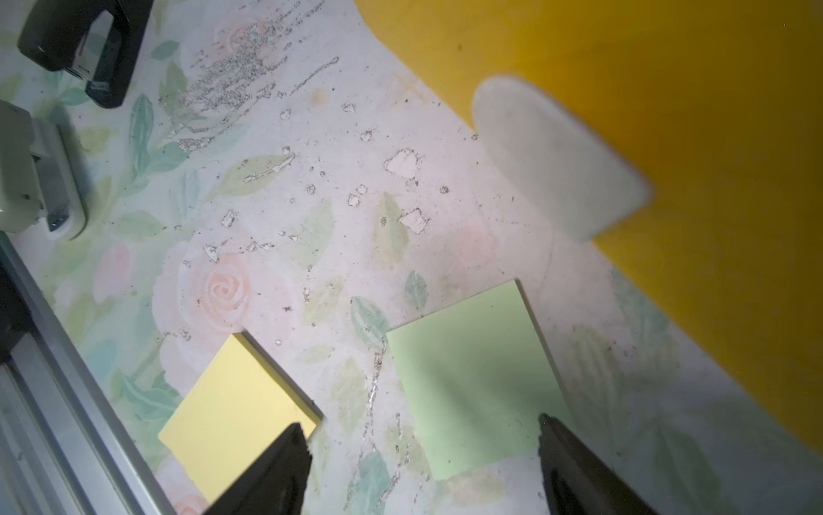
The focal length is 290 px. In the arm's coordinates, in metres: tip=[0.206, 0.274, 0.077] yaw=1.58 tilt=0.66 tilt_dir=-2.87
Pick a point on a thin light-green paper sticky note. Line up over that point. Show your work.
Thin light-green paper sticky note: pixel (477, 383)
Where the gripper would land: (449, 388)
Error right in the image ≈ 0.015 m
Error up in the image ≈ 0.003 m
Image right, in the arm's axes = (cos(yaw), sin(yaw)) = (cos(1.58), sin(1.58)) = (-0.009, 1.000)
Image up, in the arm's axes = (-sin(yaw), cos(yaw)) = (-1.000, -0.009)
Move = error right × image right + error up × image up = 0.015 × (-0.009, 1.000) + 0.003 × (-1.000, -0.009) = (-0.003, 0.015) m
Goal = tip + move = (0.206, 0.274) + (-0.003, 0.015) = (0.203, 0.289) m
Distance to move = √((-0.003)² + 0.015²) = 0.015 m
Lined up to begin with (within 0.02 m)? 0.015 < 0.02, so yes
